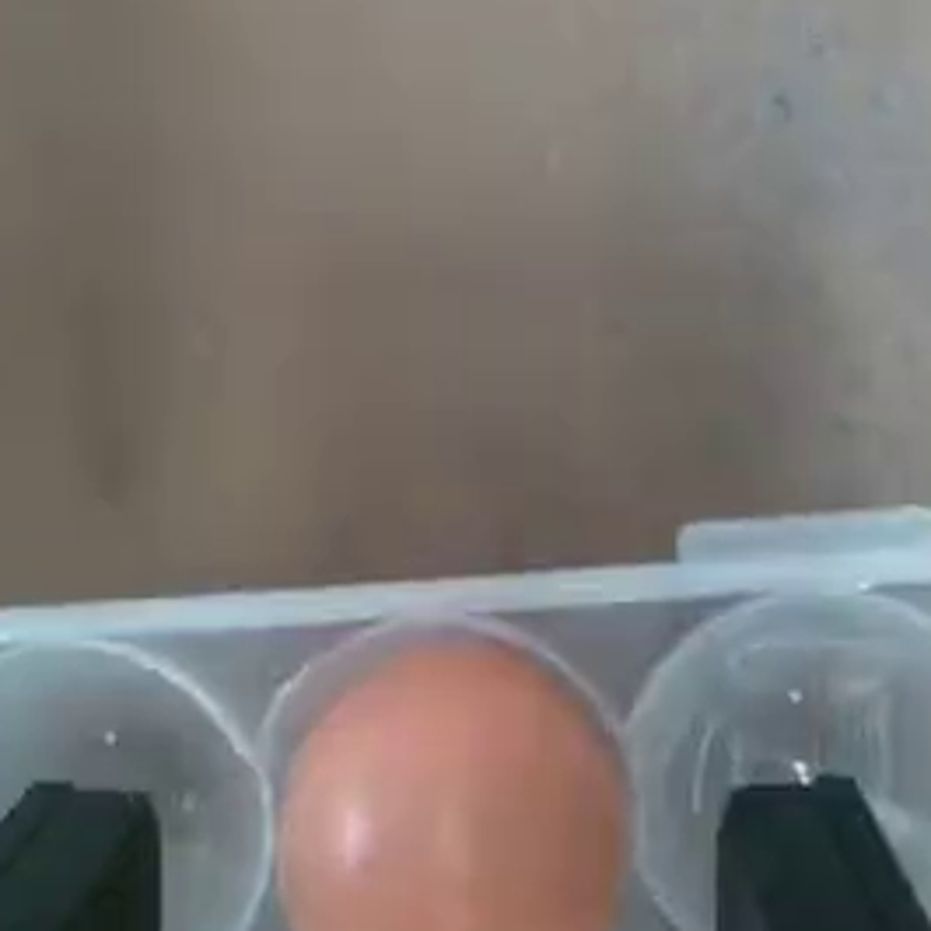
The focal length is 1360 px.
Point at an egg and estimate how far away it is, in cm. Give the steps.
Position in the image: (449, 827)
Edge pixels: (278, 850), (624, 850)
Span in the image = 624 - 278 = 346 px
Real span ≈ 4.0 cm
Distance = focal length * real span / span in the image = 1360 * 4.0 / 346 = 15.7 cm
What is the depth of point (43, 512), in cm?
20.1
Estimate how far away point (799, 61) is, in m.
0.187
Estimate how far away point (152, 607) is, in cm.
16.8
